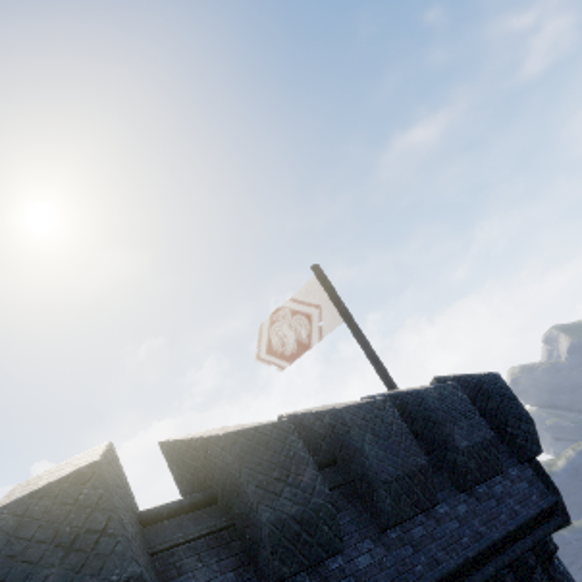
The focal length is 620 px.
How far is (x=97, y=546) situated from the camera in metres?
5.70

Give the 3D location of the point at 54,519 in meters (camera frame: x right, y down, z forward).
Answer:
(-2.38, 2.32, 5.79)

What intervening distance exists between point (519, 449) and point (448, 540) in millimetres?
3950

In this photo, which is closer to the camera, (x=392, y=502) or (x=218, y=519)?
(x=218, y=519)

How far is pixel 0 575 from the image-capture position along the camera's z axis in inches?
219

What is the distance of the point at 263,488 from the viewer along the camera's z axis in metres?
7.42

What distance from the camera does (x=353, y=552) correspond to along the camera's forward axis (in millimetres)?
8522

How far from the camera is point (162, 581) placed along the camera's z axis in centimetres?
633

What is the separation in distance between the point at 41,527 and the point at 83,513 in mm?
452

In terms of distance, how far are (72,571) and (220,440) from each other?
246cm

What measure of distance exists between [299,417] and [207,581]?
369 centimetres

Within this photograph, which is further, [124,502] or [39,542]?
[124,502]

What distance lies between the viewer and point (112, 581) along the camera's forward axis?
5570 mm

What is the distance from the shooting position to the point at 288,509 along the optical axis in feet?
24.5

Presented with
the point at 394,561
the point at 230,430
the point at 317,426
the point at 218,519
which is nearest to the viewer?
the point at 218,519

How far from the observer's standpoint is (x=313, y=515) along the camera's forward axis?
7769 millimetres

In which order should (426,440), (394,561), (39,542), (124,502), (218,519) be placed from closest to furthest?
(39,542)
(124,502)
(218,519)
(394,561)
(426,440)

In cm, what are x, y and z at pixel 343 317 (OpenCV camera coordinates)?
(112, 70, 1507)

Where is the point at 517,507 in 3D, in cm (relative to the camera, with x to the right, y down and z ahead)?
(401, 404, 1208)

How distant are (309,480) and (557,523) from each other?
7.06m

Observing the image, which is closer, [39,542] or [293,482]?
[39,542]

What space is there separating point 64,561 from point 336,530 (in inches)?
144

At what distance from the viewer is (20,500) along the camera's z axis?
5.86 metres
